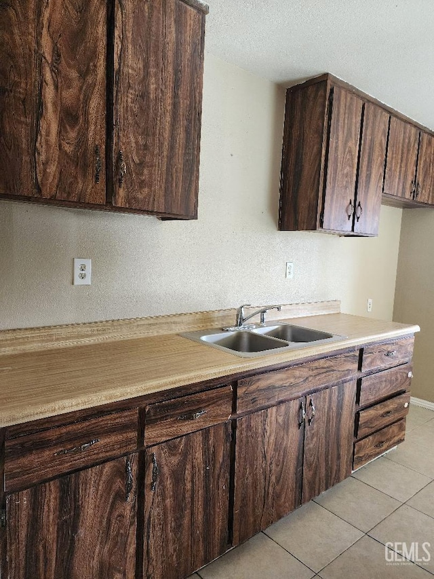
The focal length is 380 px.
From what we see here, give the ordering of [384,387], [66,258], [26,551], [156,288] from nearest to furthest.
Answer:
[26,551] → [66,258] → [156,288] → [384,387]

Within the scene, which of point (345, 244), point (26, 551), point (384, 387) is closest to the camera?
point (26, 551)

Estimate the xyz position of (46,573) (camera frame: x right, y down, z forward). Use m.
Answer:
(-0.50, 0.84, 1.12)

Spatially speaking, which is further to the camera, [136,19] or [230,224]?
[230,224]

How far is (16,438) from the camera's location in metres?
1.03

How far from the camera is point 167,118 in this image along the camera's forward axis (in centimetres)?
152

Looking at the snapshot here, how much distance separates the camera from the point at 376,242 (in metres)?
3.29

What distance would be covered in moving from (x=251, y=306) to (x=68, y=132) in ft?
4.72

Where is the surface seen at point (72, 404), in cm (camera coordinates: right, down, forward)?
(-42, 33, 110)

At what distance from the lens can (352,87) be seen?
2289 mm

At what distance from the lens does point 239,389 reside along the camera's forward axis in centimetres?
154

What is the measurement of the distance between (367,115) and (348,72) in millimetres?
369

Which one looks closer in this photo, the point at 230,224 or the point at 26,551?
the point at 26,551

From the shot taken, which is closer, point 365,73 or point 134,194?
point 134,194

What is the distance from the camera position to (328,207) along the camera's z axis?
2279 mm

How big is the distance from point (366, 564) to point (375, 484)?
0.66 metres

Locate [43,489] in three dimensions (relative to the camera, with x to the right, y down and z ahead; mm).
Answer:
(-496, 572, 1090)

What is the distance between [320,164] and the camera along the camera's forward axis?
2.21 m

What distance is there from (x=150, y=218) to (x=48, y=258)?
1.73 feet

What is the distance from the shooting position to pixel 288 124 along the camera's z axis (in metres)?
2.39

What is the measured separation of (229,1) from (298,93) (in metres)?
0.86

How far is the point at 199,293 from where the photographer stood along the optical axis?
7.04 feet

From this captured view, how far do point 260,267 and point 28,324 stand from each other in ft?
4.52
